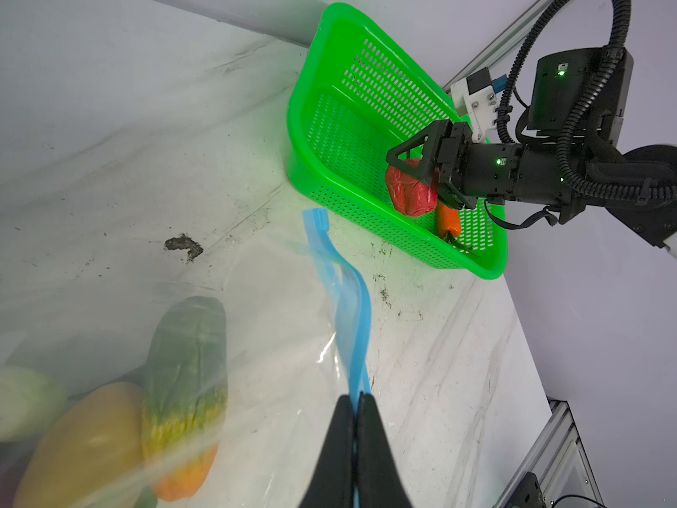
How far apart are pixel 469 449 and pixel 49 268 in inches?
20.72

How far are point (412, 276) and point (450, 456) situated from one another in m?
0.242

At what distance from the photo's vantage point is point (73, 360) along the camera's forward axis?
0.231 meters

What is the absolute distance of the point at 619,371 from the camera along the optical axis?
0.523 m

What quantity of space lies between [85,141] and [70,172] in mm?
32

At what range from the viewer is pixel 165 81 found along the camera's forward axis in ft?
1.053

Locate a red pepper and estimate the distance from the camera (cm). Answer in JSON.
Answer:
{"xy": [409, 194], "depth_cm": 35.7}

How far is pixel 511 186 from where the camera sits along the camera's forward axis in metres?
0.279

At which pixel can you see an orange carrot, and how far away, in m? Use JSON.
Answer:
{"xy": [448, 220], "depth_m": 0.480}

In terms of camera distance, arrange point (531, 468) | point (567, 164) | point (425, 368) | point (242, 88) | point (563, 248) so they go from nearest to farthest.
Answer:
point (567, 164) → point (242, 88) → point (425, 368) → point (531, 468) → point (563, 248)

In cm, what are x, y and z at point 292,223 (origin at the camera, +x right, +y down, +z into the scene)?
(-5.5, -3.6, 35.7)

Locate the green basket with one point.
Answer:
[310,131]

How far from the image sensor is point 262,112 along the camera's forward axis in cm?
37.5

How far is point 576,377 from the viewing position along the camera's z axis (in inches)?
22.92

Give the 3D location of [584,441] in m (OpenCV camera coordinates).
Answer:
(0.538, 0.381, 0.590)

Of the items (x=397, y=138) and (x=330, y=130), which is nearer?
(x=330, y=130)

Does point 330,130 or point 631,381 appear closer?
point 330,130

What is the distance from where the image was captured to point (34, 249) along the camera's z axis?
235 mm

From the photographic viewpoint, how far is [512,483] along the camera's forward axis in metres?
0.450

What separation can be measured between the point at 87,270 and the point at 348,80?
39.3 cm
